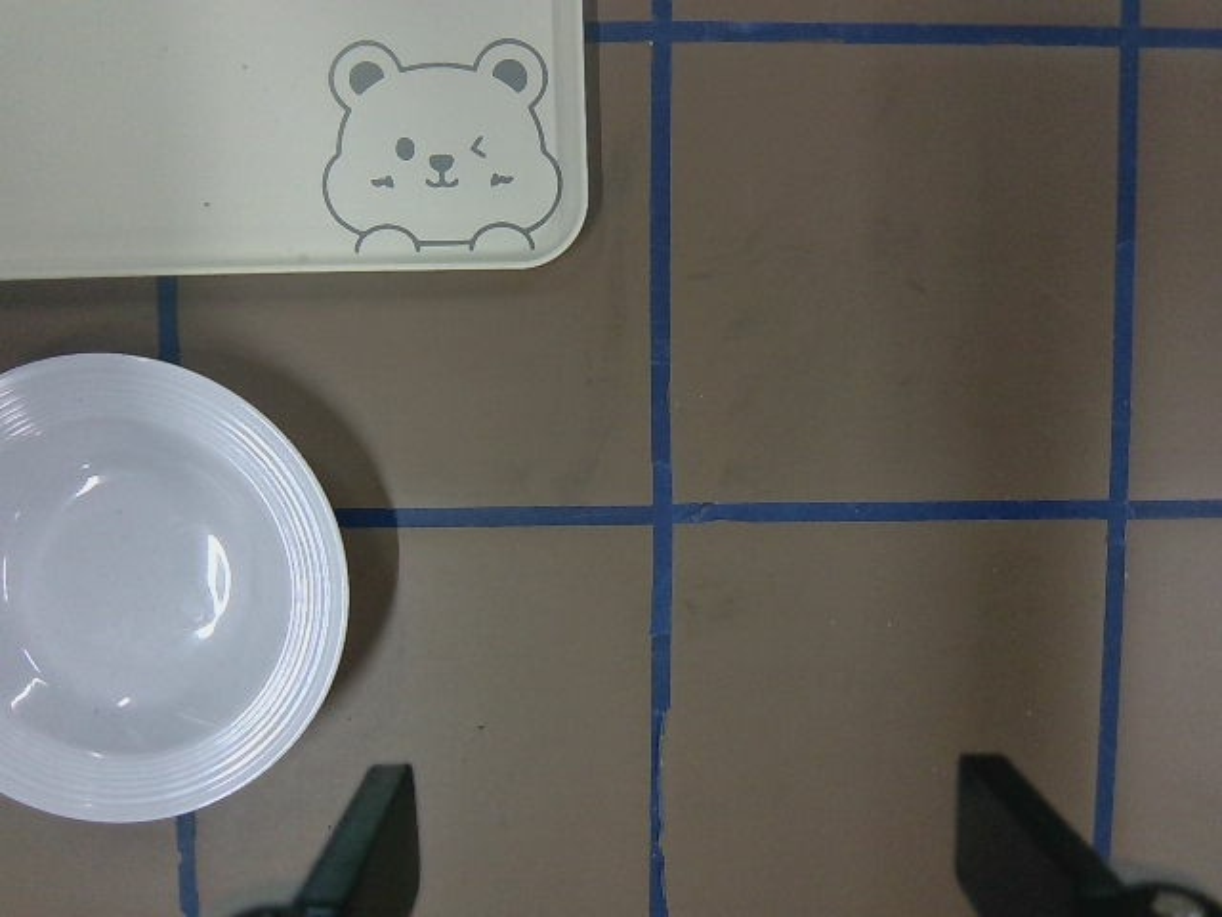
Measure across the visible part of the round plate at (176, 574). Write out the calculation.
Actual size ≈ 22.0 cm
Edges: (173, 367), (173, 814)
Apparent size = 814 - 367 = 447 px
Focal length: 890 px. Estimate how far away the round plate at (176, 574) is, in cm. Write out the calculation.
Distance from the camera = focal length * actual size / apparent size = 890 * 22.0 / 447 = 43.8 cm
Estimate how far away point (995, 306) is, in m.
0.456
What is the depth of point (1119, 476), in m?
0.467
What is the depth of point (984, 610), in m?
0.472
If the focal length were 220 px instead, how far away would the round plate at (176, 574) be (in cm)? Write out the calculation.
Distance from the camera = focal length * actual size / apparent size = 220 * 22.0 / 447 = 10.8 cm
